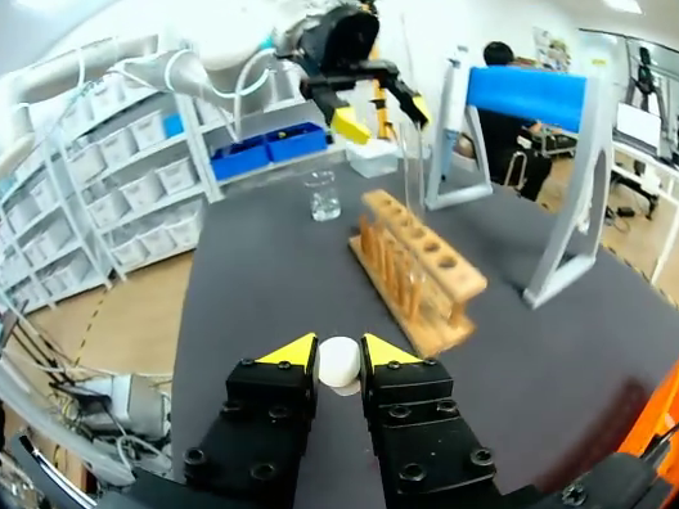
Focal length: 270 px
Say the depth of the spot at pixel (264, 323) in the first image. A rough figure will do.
Approx. 35 cm
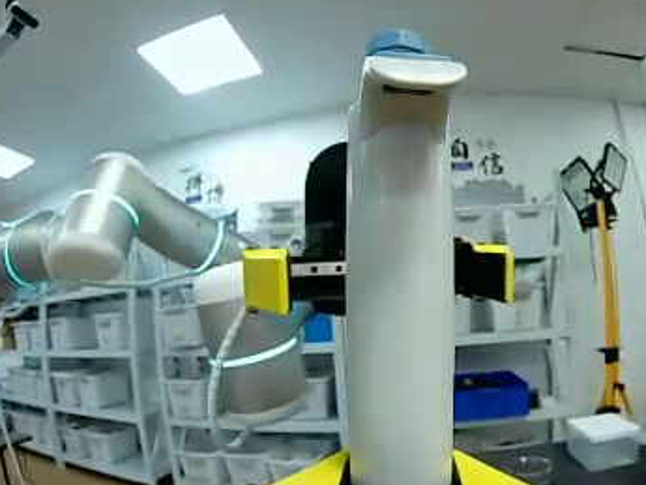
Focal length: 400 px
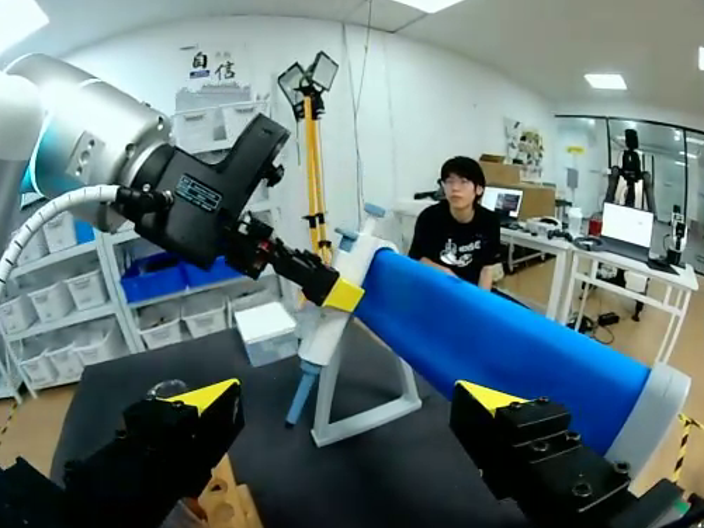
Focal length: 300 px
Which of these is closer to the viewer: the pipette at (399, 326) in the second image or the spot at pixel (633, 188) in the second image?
The pipette at (399, 326) in the second image
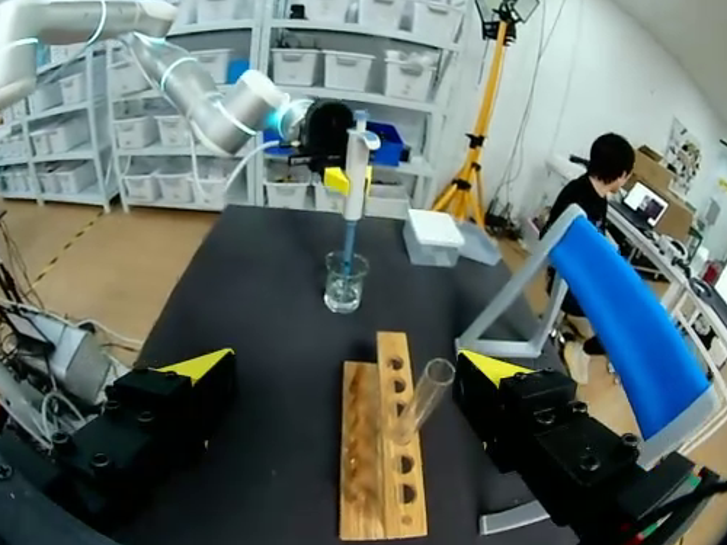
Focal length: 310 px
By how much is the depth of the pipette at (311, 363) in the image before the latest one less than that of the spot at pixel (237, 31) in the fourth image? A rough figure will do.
128 cm
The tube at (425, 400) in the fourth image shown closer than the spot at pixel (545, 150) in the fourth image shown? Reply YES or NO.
YES
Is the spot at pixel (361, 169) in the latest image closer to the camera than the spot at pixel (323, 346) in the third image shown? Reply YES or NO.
NO
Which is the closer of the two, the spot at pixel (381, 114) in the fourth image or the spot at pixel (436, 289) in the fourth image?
The spot at pixel (436, 289) in the fourth image
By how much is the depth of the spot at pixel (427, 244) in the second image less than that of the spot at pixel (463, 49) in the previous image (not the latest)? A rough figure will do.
261 cm
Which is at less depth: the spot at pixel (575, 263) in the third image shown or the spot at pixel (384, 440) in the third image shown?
The spot at pixel (384, 440) in the third image shown
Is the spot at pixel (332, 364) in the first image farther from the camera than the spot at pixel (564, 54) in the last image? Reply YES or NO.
NO
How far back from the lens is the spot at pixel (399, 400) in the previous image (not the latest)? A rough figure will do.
Approx. 40 cm
